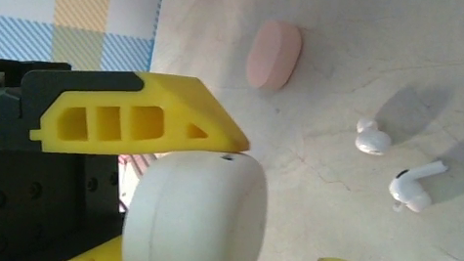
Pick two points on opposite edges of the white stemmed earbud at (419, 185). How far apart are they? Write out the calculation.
Actual size ≈ 2.3 cm
Edges: (415, 168), (426, 207)
Size in the image = √((426 - 415)² + (207 - 168)²) = 41 px
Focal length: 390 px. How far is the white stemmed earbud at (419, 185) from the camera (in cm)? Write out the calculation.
Distance from the camera = focal length × actual size / size in the image = 390 × 2.3 / 41 = 21.9 cm
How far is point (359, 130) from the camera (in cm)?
24.7
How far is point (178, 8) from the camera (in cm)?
56.6
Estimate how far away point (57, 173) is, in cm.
15.6
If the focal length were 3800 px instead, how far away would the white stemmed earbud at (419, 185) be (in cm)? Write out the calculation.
Distance from the camera = focal length × actual size / size in the image = 3800 × 2.3 / 41 = 213.2 cm
